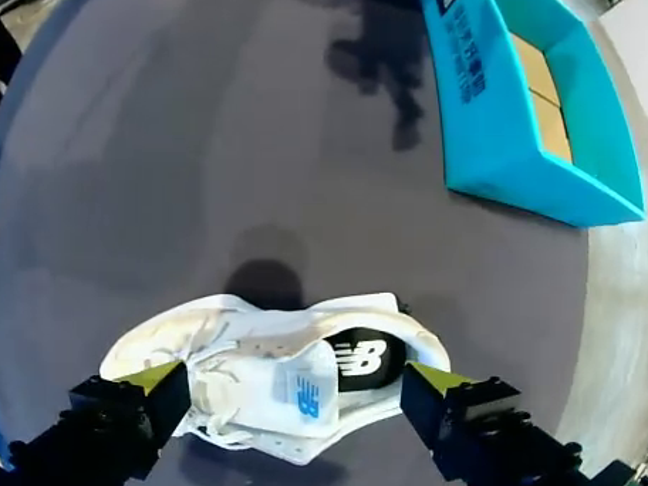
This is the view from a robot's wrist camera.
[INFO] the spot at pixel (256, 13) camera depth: 290 millimetres.
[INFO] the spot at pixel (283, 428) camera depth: 156 millimetres.
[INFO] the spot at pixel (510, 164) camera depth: 211 millimetres.
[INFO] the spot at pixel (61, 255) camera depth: 227 millimetres.
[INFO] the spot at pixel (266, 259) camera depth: 269 millimetres.
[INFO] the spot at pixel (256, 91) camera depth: 281 millimetres.
